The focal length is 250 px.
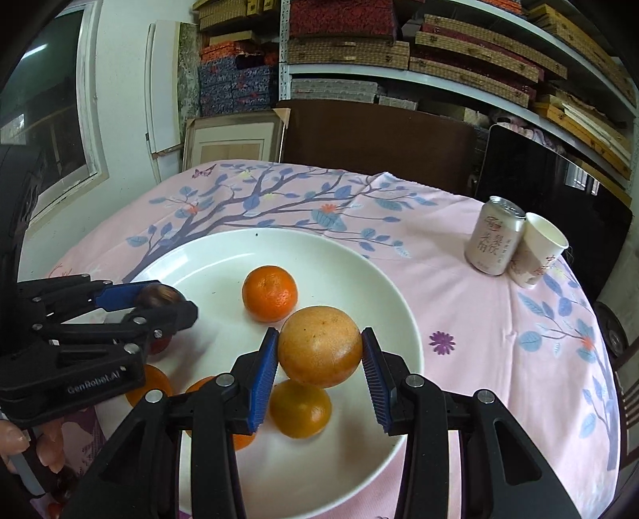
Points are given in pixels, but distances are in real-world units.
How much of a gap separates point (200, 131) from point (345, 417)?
1445 millimetres

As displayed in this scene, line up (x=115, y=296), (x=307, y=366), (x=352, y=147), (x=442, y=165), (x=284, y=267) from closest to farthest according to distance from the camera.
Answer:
(x=307, y=366) < (x=115, y=296) < (x=284, y=267) < (x=442, y=165) < (x=352, y=147)

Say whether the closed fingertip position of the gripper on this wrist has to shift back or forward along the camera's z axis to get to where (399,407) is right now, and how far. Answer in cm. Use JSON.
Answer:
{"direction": "back", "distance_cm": 6.4}

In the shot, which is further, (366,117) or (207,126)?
(207,126)

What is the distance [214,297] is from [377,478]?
202 millimetres

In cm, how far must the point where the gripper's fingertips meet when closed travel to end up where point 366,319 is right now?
7.1

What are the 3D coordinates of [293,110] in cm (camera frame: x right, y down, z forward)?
(-12.8, -73.7, 94.1)

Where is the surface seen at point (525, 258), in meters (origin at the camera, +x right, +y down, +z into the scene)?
(0.257, -0.017, 0.230)

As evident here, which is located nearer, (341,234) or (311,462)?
(311,462)

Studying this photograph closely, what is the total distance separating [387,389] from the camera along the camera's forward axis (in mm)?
72

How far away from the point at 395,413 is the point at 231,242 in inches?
8.94

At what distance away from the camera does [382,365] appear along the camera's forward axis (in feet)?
0.277

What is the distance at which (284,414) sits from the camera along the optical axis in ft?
0.396

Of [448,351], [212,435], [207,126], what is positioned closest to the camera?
[212,435]

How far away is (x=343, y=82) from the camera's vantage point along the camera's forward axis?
0.836m

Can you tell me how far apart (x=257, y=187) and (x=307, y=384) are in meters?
0.392

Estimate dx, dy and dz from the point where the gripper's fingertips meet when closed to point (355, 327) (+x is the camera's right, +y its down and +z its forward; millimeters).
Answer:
(15, -10, -14)

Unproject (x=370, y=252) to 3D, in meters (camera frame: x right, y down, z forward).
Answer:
(0.058, -0.024, 0.288)

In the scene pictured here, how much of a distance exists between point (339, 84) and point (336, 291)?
105.4 centimetres

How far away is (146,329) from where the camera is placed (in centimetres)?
9.6

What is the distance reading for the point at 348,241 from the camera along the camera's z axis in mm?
303

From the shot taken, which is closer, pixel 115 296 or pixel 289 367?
pixel 289 367

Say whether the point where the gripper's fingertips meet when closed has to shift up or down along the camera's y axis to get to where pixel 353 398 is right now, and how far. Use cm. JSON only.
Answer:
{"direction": "down", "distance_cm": 4.8}

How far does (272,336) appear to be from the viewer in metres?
0.109

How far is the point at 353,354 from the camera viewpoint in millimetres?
107

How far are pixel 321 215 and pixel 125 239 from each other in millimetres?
313

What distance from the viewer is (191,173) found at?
49.9 centimetres
